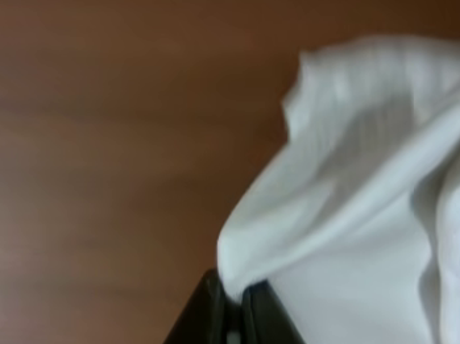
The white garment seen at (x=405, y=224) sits 16 cm from the gripper's fingertips.
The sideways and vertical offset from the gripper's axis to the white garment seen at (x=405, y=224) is 9 cm right and 7 cm down.
